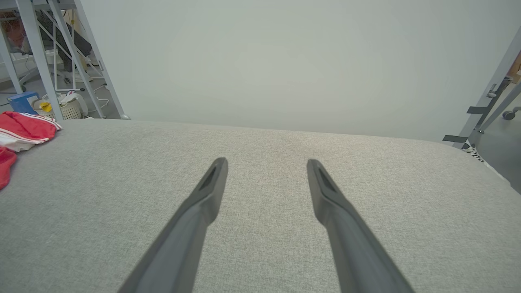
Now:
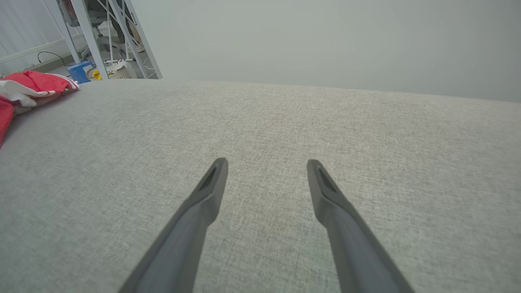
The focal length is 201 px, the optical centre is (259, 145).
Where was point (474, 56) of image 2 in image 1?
[343, 107]
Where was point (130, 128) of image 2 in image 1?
[125, 159]
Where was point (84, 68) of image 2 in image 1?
[29, 99]
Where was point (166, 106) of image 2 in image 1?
[148, 143]
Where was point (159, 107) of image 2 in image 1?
[142, 144]
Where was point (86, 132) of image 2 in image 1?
[90, 162]
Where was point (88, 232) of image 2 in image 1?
[120, 214]
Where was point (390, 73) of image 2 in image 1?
[299, 116]
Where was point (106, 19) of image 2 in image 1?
[53, 48]
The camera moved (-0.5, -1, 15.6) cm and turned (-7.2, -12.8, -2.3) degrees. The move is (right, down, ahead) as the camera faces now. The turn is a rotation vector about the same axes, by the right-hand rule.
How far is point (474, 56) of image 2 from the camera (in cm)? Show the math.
In image 1: (343, 107)
Lens distortion: too large to triangulate
Depth by eye ≈ 31.1 cm
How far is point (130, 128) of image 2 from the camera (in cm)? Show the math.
In image 1: (125, 159)
Lens distortion: small
Without the rotation = (125, 159) rotated by (7.2, 12.8, 2.3) degrees = (182, 129)
Parallax in x = 182 - 130 = 52 px
Pixels from centre = 182 - 259 = -77 px
Depth = (focal length * move right - pixels from centre * move ahead) / parallax = (201 * (-0.5) - (-77) * 15.6) / 52 = (-100.5 - (-1201.2)) / 52 = 1100.7 / 52 = 21.2 cm
